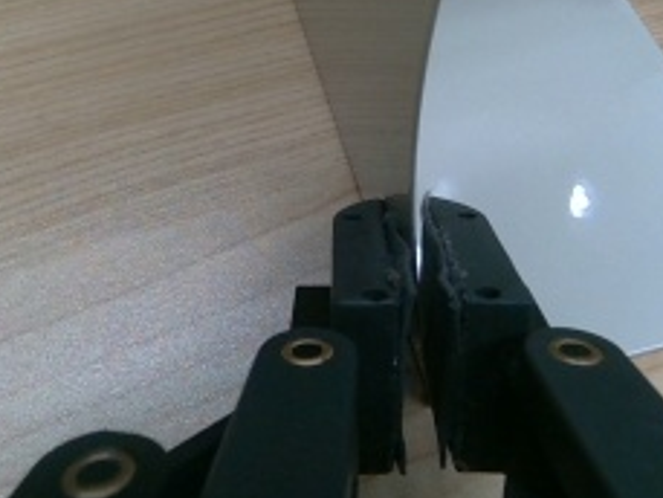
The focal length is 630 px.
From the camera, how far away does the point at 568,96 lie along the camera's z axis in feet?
0.441

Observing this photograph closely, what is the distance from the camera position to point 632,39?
15.2 cm

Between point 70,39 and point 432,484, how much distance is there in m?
0.118

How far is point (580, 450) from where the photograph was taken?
57mm

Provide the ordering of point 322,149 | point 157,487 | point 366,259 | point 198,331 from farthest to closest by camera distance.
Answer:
point 322,149 > point 198,331 > point 366,259 > point 157,487

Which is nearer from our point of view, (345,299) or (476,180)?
(345,299)

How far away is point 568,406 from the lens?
6.2 cm

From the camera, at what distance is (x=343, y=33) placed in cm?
10.3

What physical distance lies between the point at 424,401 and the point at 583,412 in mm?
33

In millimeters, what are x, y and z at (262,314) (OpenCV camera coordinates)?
(-12, 11, 112)

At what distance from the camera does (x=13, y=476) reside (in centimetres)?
9.6

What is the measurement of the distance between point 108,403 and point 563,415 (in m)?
0.072

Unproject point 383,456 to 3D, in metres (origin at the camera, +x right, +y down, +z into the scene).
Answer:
(0.006, 0.025, 0.078)

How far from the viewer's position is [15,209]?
0.117 m

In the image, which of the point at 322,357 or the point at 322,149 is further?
the point at 322,149

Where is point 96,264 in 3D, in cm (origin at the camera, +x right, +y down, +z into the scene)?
(-4.2, 0.3, 11.3)

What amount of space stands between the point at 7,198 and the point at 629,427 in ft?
0.361

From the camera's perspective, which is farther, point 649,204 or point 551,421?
point 649,204

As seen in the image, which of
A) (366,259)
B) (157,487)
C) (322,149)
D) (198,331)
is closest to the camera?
(157,487)

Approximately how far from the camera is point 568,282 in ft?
0.333

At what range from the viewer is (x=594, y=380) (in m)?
0.065

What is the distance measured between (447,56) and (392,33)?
0.198 feet

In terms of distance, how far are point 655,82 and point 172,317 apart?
11.8 centimetres
